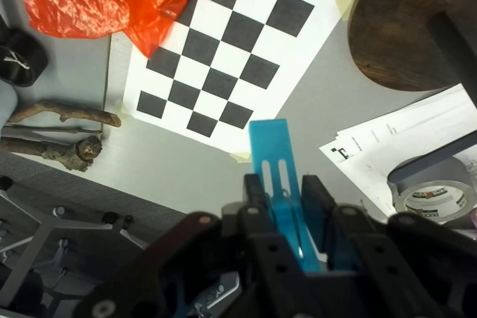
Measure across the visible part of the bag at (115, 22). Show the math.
Real size ≈ 18.3 cm
Edge pixels: (29, 22), (172, 22)
Size in the image = 172 − 29 = 143 px
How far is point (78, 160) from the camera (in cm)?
57.8
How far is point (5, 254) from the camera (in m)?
2.227
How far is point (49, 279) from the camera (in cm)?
293.9
